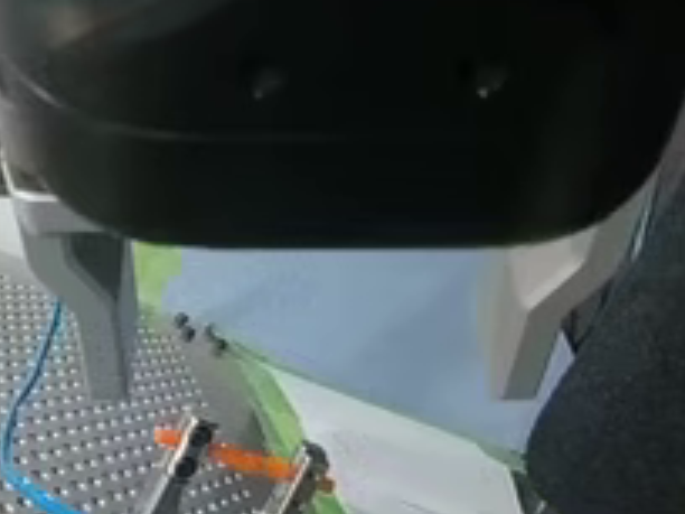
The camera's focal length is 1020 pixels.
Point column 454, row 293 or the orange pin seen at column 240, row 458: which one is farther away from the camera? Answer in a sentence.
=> In this photo, of point column 454, row 293 and the orange pin seen at column 240, row 458, the more distant one is point column 454, row 293.
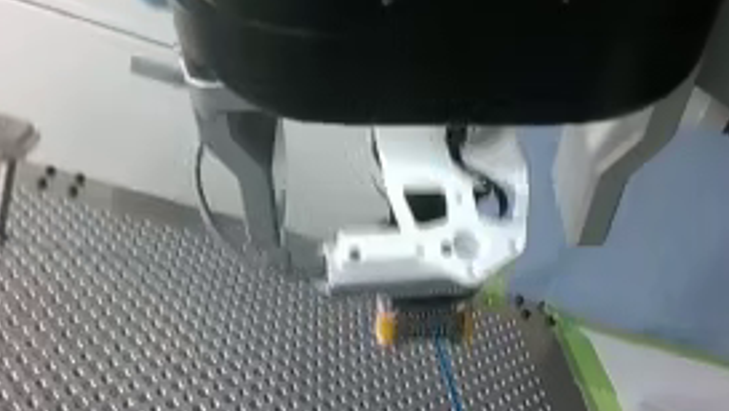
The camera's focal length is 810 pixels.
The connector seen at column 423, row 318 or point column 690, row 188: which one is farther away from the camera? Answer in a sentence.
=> In this photo, of the connector seen at column 423, row 318 and point column 690, row 188, the more distant one is point column 690, row 188.
